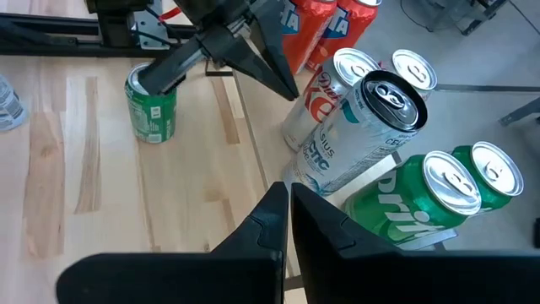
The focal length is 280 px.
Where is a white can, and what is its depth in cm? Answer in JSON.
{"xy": [13, 114], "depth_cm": 37.0}
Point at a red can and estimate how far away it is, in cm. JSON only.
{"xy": [306, 17], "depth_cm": 30.8}
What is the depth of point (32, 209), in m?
0.348
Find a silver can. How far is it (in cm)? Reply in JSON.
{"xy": [348, 67], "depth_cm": 25.2}
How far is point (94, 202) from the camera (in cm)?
37.4
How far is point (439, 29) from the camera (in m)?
2.762
